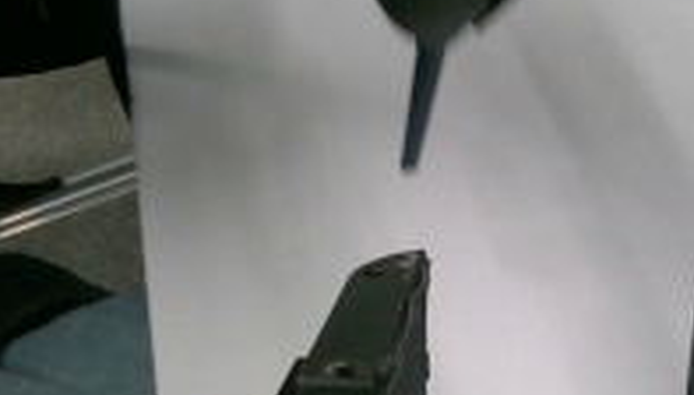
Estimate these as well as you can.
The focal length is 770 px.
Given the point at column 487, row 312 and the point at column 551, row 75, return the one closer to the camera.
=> The point at column 487, row 312
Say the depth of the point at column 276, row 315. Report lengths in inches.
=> Approximately 10.6 inches
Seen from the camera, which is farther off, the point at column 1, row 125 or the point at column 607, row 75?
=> The point at column 1, row 125
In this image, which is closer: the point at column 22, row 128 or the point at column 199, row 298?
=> The point at column 199, row 298
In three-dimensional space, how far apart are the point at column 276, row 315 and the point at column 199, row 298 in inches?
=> Approximately 1.3 inches
